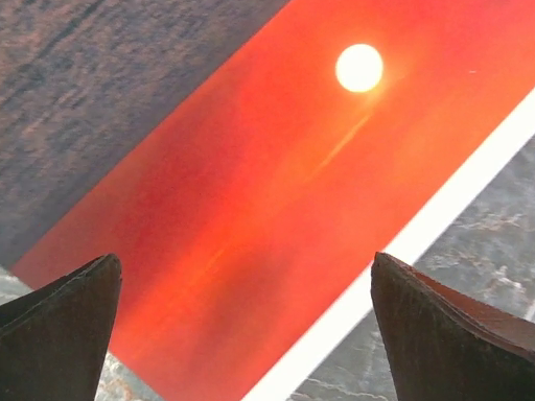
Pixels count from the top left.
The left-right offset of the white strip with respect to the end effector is 13.3 cm to the right.
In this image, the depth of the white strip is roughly 25.6 cm.
